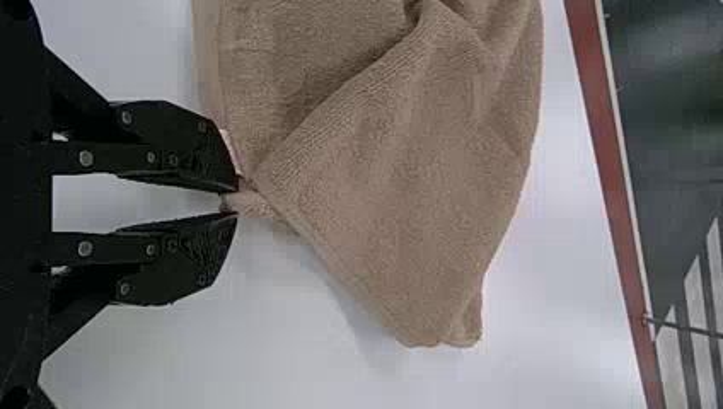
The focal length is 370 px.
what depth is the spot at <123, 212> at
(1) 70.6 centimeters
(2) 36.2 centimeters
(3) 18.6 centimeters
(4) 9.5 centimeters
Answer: (3) 18.6 centimeters
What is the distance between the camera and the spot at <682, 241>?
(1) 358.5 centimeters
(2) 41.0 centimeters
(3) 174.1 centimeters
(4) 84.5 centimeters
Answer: (1) 358.5 centimeters
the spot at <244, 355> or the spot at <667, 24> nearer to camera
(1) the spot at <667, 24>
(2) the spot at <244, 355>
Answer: (2) the spot at <244, 355>
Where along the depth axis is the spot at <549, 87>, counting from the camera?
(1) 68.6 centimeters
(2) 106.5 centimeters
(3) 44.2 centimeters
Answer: (3) 44.2 centimeters
